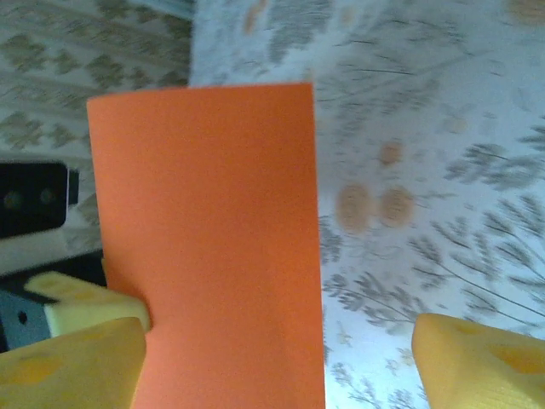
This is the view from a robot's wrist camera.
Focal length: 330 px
left or right to line up w/ the paper seen at (205, 172)? -> Confirmed: left.
In the gripper's frame of reference, is the paper seen at (205, 172) up or down from the jaws' axis, and how much? -> Move 2.8 centimetres up.
Find the depth of the paper seen at (205, 172). -> Roughly 13.0 centimetres.
